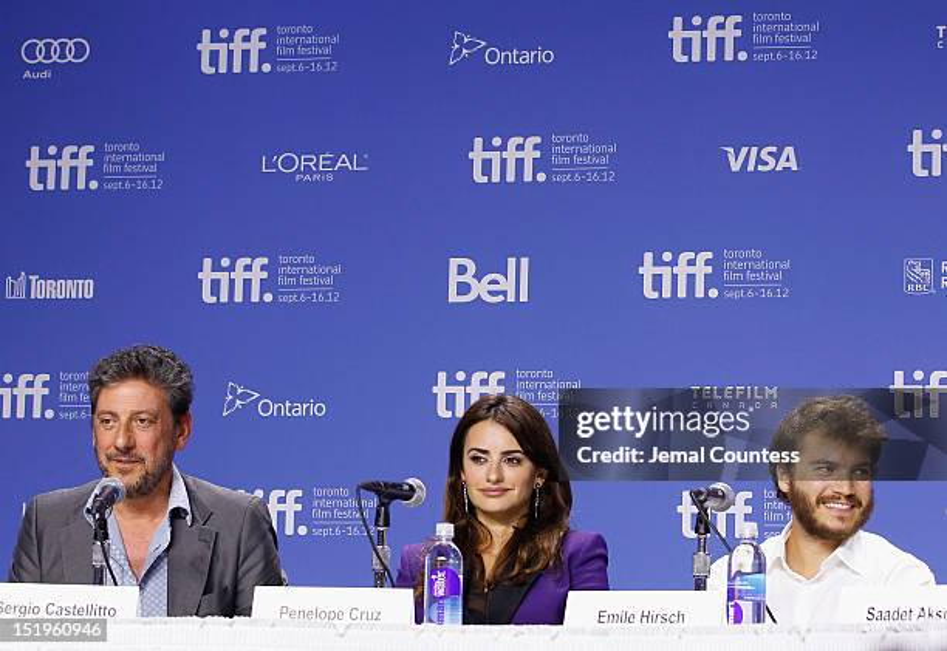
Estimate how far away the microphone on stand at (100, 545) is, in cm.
578.9
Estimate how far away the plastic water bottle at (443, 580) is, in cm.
567.6
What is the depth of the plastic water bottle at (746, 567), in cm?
550.8
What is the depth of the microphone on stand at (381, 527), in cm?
677.0
